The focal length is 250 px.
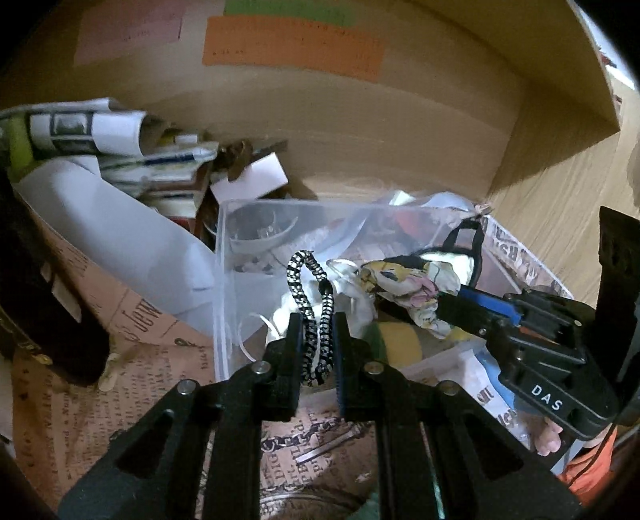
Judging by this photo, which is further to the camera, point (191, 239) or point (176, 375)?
point (191, 239)

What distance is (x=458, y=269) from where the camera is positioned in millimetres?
208

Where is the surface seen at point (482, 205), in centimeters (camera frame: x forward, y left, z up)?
(41.8, -33.4, 11.1)

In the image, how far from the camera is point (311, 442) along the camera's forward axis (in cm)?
13.4

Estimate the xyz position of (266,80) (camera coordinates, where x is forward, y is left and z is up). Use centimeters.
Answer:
(21.2, 5.8, 19.4)

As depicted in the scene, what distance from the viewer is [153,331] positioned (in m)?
0.143

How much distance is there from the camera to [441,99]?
265 mm

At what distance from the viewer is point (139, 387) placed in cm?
13.1

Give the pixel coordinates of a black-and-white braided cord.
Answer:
(308,280)

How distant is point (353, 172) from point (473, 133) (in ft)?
0.757

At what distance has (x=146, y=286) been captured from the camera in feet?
0.496

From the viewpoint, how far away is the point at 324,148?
29.0 cm

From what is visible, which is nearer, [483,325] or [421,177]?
[483,325]

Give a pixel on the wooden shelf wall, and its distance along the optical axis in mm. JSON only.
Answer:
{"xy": [360, 132], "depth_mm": 285}

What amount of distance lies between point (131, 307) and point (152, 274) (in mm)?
36

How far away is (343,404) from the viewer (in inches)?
2.49

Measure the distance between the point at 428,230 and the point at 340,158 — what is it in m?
0.147

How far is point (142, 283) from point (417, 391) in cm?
18.5

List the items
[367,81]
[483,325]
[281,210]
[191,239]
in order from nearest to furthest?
[483,325] → [191,239] → [281,210] → [367,81]

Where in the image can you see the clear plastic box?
(224, 288)

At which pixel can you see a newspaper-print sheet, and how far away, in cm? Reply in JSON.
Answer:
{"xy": [132, 380], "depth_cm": 13.2}
